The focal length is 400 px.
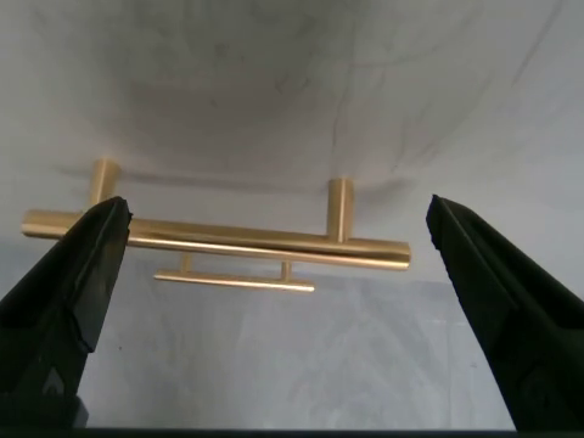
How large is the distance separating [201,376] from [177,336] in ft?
0.206

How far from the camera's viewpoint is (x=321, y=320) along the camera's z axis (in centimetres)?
54.7

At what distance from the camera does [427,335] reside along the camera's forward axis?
0.553 m

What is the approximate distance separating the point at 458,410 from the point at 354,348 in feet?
0.493

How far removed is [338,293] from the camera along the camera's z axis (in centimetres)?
55.7

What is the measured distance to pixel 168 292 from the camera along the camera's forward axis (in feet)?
1.784

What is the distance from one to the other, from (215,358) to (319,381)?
141 mm

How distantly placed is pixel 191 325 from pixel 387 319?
0.268m

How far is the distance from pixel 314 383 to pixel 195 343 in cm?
16.8

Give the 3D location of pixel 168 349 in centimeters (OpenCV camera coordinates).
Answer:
(-16.9, 17.9, 52.6)

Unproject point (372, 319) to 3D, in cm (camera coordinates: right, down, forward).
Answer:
(10.9, 13.7, 55.3)

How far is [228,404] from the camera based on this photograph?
20.24 inches

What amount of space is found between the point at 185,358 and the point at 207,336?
41mm

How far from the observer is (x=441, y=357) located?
547mm

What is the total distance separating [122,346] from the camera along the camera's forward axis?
0.523 m

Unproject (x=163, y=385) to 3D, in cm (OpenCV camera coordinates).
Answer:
(-17.2, 22.3, 51.5)

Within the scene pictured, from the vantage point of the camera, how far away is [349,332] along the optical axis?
21.49 inches

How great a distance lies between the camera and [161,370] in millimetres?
519
